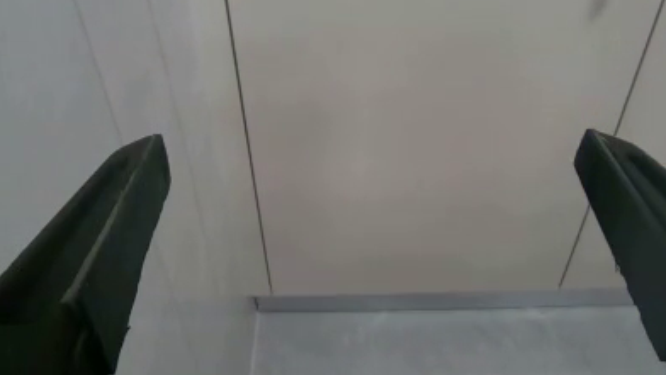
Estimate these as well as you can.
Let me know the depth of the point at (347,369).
76.3 cm
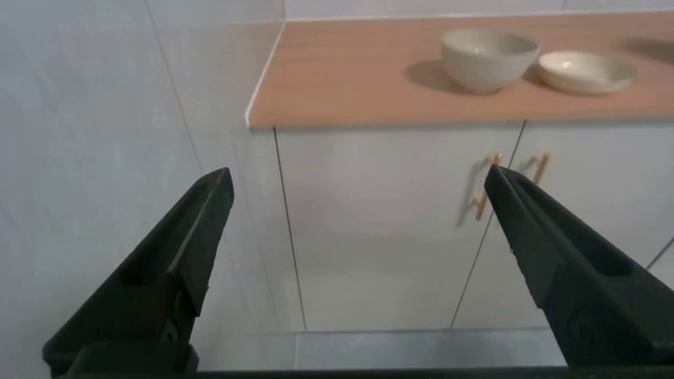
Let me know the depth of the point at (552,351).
91.6 cm
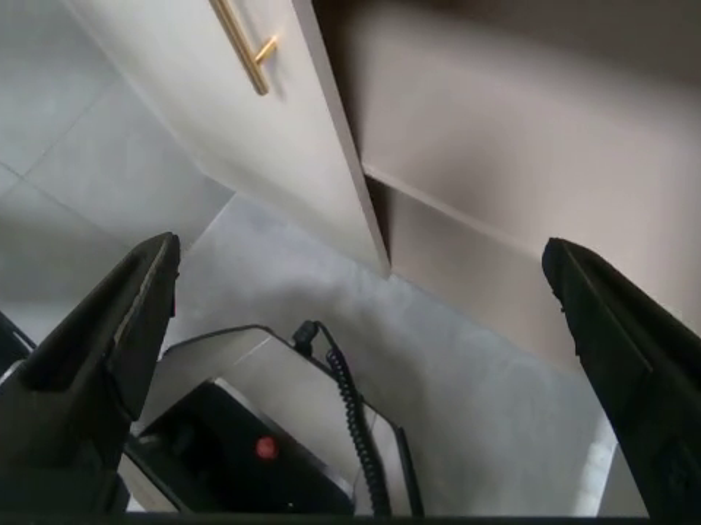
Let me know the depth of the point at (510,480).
69.4 cm
